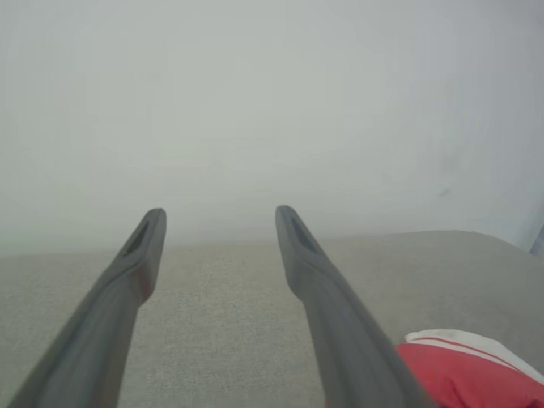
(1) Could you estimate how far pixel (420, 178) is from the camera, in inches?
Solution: 30.0 inches
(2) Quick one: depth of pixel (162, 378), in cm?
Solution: 23.6 centimetres
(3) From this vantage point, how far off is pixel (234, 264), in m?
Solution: 0.405 metres
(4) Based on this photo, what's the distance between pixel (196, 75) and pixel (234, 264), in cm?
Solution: 34.4 centimetres
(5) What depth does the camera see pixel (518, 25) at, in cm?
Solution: 67.4 centimetres
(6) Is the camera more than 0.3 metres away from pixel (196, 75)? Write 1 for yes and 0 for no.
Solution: 1
